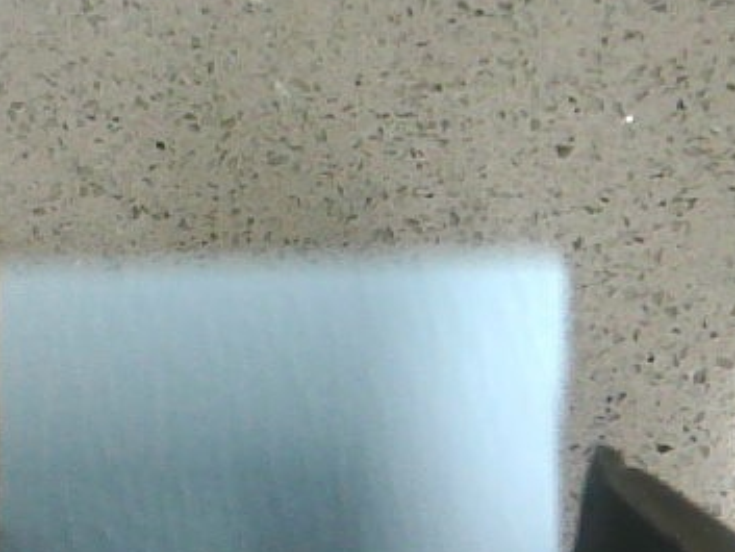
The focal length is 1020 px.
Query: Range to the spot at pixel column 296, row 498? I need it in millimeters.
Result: about 99 millimeters
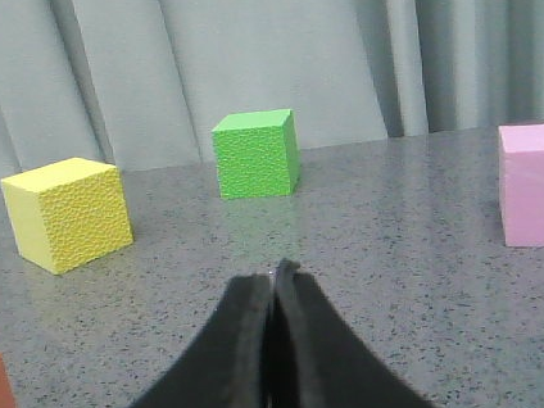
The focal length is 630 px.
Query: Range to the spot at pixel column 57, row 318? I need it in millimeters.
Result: about 369 millimeters
